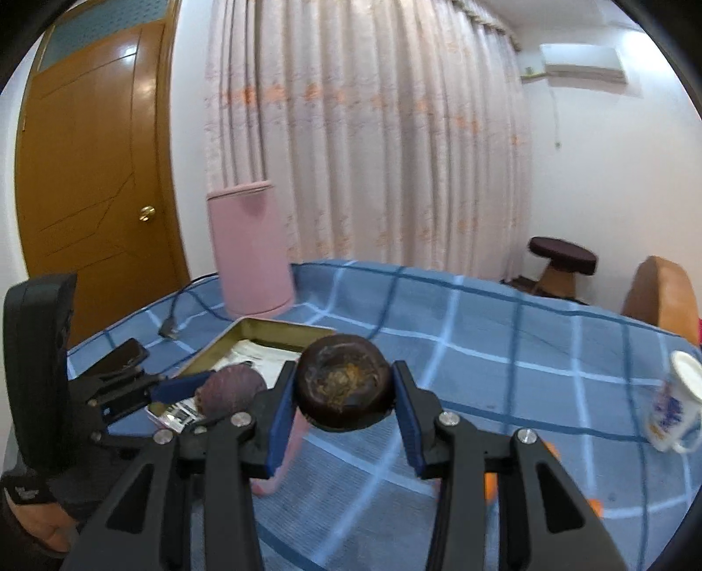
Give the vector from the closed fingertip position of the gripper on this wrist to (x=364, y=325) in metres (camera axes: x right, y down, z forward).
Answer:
(0.033, 0.003, 0.292)

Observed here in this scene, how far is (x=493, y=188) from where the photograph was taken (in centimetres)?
169.9

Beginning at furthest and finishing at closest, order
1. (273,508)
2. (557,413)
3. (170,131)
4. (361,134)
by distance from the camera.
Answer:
(361,134) → (170,131) → (557,413) → (273,508)

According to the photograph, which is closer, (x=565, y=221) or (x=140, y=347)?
(x=140, y=347)

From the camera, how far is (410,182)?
1313 millimetres

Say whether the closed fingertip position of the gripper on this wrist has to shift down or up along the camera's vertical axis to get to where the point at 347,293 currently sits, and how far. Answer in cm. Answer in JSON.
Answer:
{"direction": "up", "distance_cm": 4.9}

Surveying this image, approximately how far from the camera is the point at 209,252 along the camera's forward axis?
104.8cm

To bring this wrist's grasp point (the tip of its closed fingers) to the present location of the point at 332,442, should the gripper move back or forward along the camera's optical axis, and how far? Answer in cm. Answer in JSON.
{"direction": "forward", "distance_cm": 10.1}

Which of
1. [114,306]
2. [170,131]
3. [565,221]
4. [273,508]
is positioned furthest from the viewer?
[565,221]

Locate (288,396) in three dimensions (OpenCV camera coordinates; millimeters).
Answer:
(-20, 35, 94)

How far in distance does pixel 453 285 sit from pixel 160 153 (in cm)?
114.2

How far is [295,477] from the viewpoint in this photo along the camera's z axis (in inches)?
7.71

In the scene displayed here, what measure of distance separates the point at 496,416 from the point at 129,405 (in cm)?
32.7

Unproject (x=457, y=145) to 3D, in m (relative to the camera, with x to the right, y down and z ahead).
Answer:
(0.711, -0.962, 1.356)

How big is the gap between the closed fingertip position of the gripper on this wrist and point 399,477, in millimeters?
138

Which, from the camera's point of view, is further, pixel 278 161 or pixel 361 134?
pixel 361 134

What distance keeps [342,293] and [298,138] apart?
859 millimetres

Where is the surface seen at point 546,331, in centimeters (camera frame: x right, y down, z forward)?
(29.8, 4.5, 30.8)

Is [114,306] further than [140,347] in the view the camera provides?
Yes

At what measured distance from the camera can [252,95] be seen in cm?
78.2

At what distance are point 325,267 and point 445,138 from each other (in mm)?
1294

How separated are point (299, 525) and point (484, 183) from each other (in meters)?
2.10

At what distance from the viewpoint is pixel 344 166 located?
1.11m

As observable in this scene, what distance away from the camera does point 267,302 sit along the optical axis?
0.45 meters

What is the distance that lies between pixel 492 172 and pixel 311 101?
148.3 cm

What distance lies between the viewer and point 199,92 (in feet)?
2.43

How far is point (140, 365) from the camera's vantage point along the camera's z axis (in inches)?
12.93
